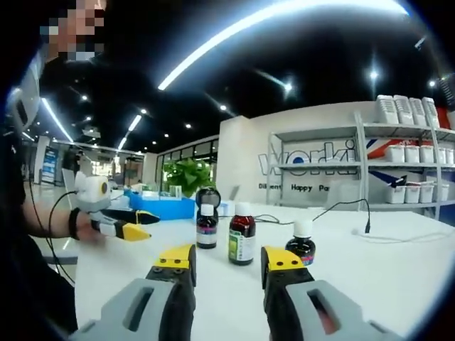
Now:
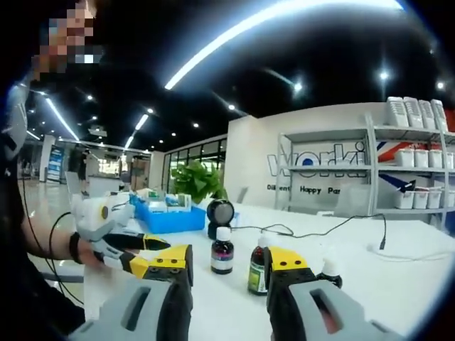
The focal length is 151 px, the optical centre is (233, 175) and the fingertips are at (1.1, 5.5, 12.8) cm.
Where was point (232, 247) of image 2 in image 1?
[215, 223]
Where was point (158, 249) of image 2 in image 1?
[149, 223]
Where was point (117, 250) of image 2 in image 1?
[112, 219]
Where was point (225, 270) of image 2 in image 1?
[209, 244]
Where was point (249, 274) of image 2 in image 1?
[229, 243]
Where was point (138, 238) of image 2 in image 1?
[131, 212]
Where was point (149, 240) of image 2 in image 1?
[141, 214]
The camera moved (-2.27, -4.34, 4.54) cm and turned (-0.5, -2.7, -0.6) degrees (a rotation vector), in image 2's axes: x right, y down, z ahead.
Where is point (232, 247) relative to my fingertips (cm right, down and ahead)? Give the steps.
Match in image 1: (215, 223)
Lens distortion: too large to triangulate
Depth by eye ~ 27.7 cm
Right of the camera ~ -0.2 cm
Down from the camera ~ 14.5 cm
From the fingertips = (right, down, depth) - fingertips = (-0.2, 14.5, 27.7) - (1.1, 5.5, 12.8) = (-1.3, 9.0, 14.9) cm
Would the fingertips close on that exact spot? no
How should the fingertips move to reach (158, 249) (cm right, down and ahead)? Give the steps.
Match in image 1: (149, 223)
Lens distortion: too large to triangulate
Depth by eye ~ 23.7 cm
Right of the camera ~ -14.4 cm
Down from the camera ~ 14.1 cm
From the fingertips = (right, down, depth) - fingertips = (-14.4, 14.1, 23.7) - (1.1, 5.5, 12.8) = (-15.5, 8.6, 10.9) cm
Would the fingertips close on that exact spot? no
